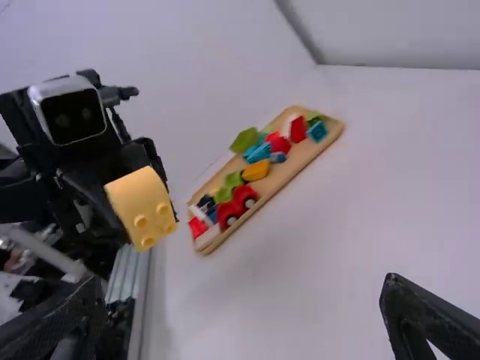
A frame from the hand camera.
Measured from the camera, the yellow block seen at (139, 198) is 19 centimetres away.
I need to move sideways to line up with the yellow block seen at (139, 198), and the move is 7 centimetres left.
